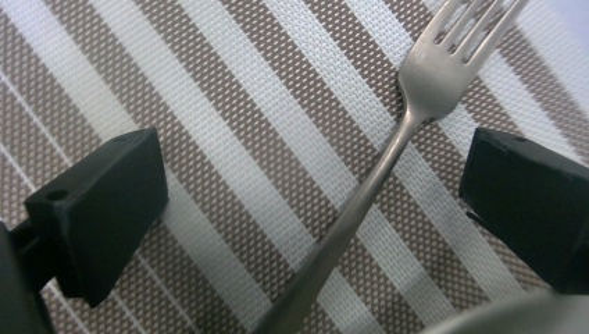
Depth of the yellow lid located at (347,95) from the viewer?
can't see any yellow lid
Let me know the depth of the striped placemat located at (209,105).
roughly 9.6 cm
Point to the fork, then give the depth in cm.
(388,160), 9.7 cm
